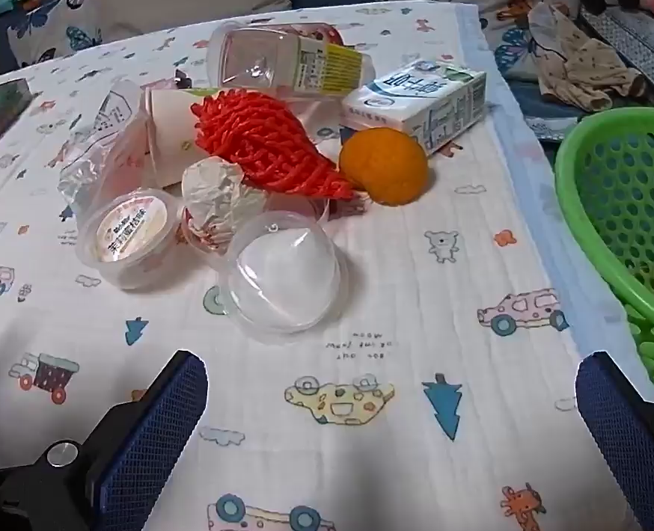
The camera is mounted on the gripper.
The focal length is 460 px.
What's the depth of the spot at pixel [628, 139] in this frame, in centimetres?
34 centimetres
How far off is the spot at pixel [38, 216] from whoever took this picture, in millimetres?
342 millimetres
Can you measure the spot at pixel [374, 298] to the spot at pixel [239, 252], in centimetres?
7 centimetres
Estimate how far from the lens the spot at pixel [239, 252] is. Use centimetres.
24 centimetres
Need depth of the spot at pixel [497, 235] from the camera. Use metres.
0.26 metres
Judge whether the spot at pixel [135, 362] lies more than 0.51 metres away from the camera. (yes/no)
no
